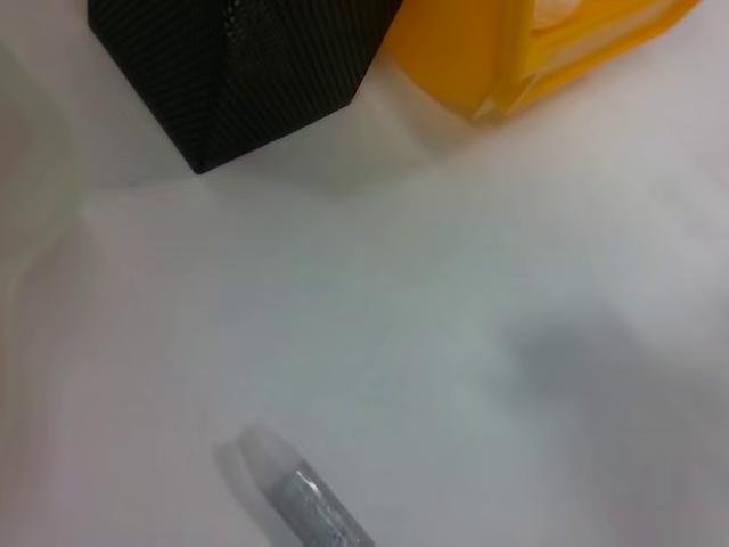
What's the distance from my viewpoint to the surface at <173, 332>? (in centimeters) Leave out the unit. 21.8
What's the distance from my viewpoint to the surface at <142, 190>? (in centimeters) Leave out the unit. 23.2
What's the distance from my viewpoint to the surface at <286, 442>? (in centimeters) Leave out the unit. 21.6
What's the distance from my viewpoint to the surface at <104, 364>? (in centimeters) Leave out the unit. 20.8
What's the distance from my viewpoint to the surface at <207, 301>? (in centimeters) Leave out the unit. 22.5
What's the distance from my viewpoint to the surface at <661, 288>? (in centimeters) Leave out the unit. 28.4
